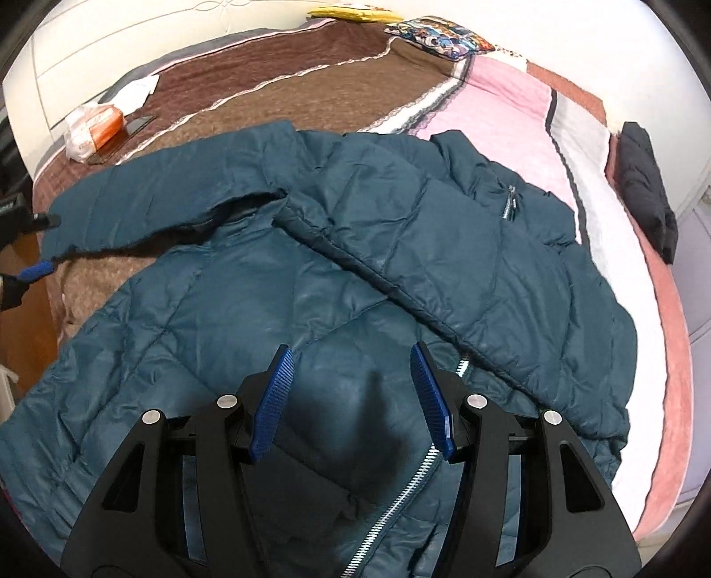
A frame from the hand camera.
In this photo, of the teal jacket at (311,276) and the surface at (278,56), the more distant one is the surface at (278,56).
Between the surface at (221,274) and the surface at (258,353), the one that lies farther from the camera is the surface at (221,274).
From the lens, the surface at (146,359) is about 14.9 cm away.
In camera coordinates, the surface at (354,271) has a depth of 20.3 cm.
The depth of the surface at (437,190) is 24.0 cm.
The camera sees the surface at (554,302) at a depth of 20.5 cm.
